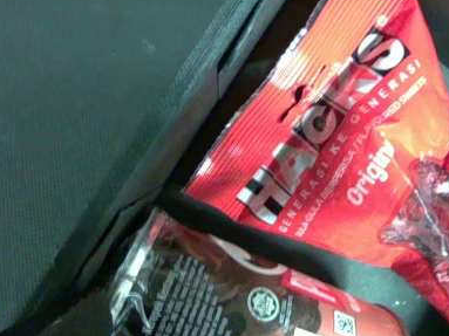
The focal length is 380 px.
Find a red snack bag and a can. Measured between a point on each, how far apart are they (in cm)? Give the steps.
Red snack bag: pixel (346, 116), depth ≈ 13.8 cm
Can: pixel (226, 320), depth ≈ 10.8 cm
Gap in the image plane ≈ 7.4 cm
Depth gap = 13.8 − 10.8 = 3.0 cm
Distance = √(gap in the image plane² + depth gap²) = √(7.4² + 3.0²) = 8.0 cm
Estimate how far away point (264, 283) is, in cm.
11.9
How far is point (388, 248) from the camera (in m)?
0.149
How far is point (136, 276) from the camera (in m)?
0.105
